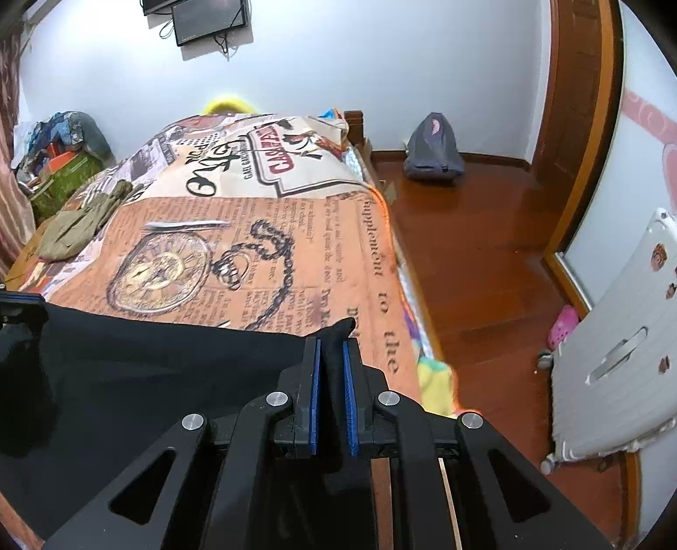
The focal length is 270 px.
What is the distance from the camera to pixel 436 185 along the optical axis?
1.390 m

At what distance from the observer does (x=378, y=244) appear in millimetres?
305

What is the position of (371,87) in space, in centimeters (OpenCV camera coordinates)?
(20.0, -108.7, 127.8)

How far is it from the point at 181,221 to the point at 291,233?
0.157 meters

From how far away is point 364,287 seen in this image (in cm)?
25.3

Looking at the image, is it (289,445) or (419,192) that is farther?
(419,192)

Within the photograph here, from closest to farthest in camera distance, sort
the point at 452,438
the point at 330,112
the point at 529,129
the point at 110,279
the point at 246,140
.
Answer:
the point at 452,438 → the point at 110,279 → the point at 246,140 → the point at 330,112 → the point at 529,129

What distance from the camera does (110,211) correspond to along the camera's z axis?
350mm

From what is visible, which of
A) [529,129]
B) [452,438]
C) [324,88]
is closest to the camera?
[452,438]

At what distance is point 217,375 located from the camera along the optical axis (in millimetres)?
119

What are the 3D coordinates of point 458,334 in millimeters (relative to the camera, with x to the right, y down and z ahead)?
(387, 189, 786)

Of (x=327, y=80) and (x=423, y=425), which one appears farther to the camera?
(x=327, y=80)

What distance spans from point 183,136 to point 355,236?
0.645 meters

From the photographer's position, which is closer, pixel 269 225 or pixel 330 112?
pixel 269 225

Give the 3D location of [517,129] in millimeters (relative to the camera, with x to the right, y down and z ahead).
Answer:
(1347, -1089, 1459)

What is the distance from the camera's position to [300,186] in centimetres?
36.9

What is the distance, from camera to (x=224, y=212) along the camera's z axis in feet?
1.094

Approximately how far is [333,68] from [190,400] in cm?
161.6

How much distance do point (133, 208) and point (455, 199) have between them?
4.537ft

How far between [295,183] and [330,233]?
0.115 meters

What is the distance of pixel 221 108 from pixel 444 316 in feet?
5.114

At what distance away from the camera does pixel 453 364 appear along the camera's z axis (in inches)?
28.28

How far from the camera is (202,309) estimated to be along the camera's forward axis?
231 millimetres
